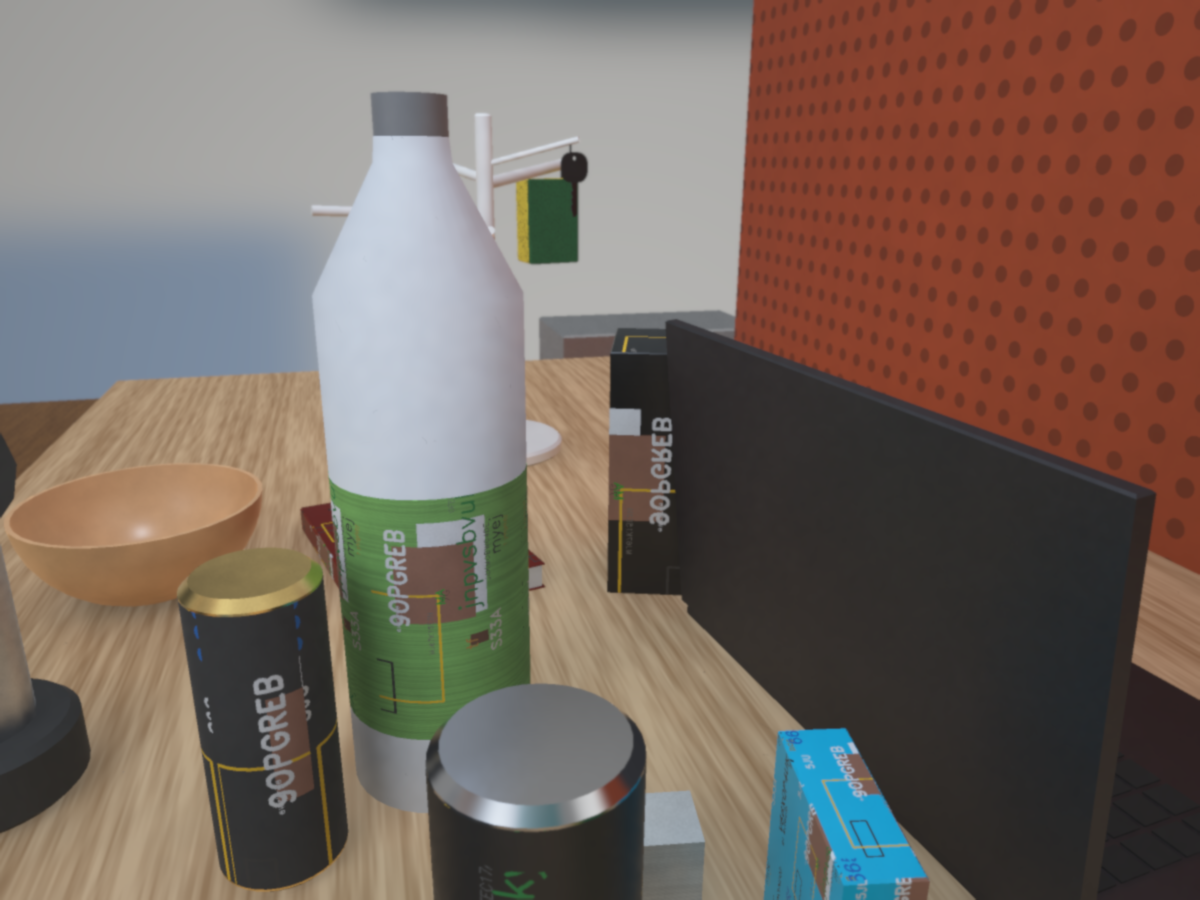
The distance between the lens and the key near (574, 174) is 81.8 centimeters.
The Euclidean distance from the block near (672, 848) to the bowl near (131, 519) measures 50.5 centimeters.
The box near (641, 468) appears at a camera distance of 58.2 centimeters.
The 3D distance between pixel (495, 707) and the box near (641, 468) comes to 31.8 centimeters.
